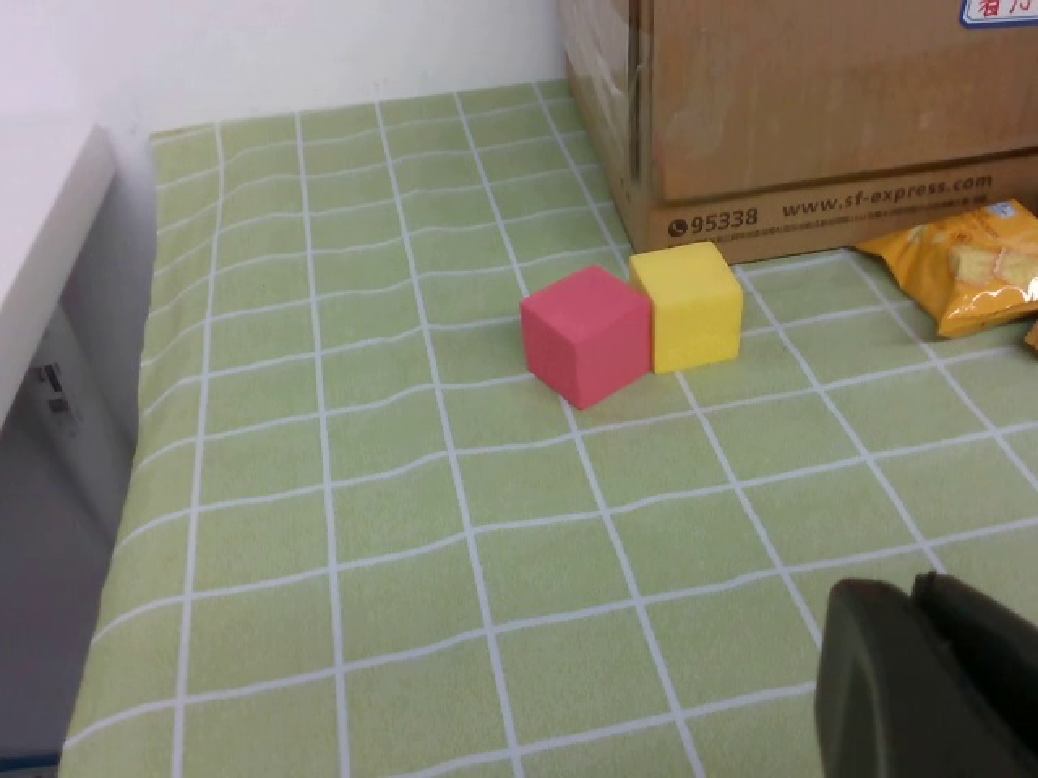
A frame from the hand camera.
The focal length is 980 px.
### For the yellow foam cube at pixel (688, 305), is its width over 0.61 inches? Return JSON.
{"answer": true}

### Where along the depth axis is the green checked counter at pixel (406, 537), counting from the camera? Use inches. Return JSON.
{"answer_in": 13.8}

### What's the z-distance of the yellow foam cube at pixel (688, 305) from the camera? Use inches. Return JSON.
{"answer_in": 15.2}

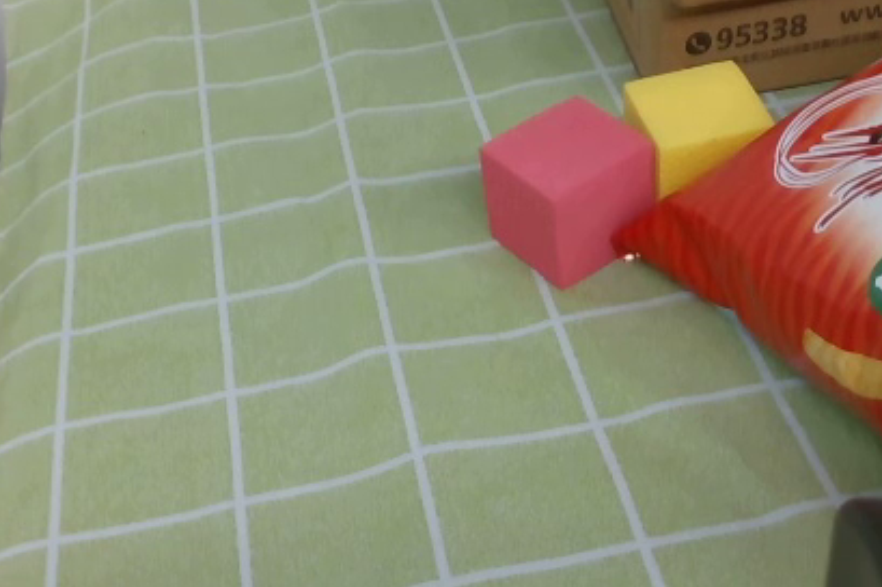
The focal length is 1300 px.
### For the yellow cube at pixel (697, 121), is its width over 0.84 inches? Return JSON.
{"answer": true}

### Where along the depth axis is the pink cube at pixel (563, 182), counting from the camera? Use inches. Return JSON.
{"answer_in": 14.7}

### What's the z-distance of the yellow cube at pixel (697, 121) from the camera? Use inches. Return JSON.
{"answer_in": 15.3}

